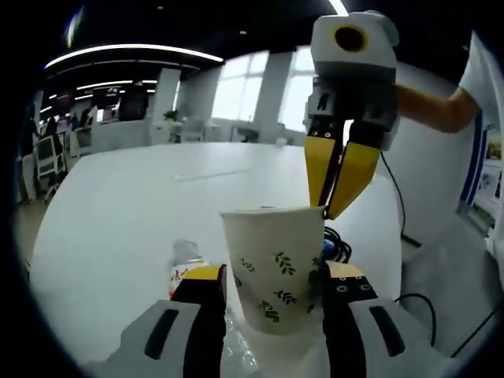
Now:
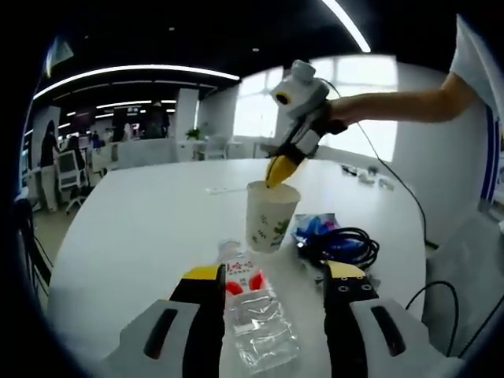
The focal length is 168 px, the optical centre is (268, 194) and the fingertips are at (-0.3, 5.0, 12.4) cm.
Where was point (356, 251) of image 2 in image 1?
[328, 253]
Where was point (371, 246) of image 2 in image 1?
[342, 247]
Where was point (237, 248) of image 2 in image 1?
[193, 248]
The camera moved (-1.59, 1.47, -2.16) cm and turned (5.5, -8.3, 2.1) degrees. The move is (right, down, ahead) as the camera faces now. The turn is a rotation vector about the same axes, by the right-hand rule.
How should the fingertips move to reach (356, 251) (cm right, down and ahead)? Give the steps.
In image 1: (328, 253)
Lens distortion: too large to triangulate
Depth by eye ~ 21.2 cm
Right of the camera ~ 12.9 cm
Down from the camera ~ 8.4 cm
Offset = (right, down, depth) - fingertips = (12.9, 8.4, 21.2) - (-0.3, 5.0, 12.4) = (13.2, 3.4, 8.8) cm
Between the fingers? no
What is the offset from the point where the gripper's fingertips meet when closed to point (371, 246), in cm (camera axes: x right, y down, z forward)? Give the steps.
In image 1: (342, 247)
Lens distortion: too large to triangulate
Depth by eye ~ 21.4 cm
Right of the camera ~ 15.8 cm
Down from the camera ~ 7.9 cm
Offset = (right, down, depth) - fingertips = (15.8, 7.9, 21.4) - (-0.3, 5.0, 12.4) = (16.1, 2.9, 9.0) cm
Between the fingers? no
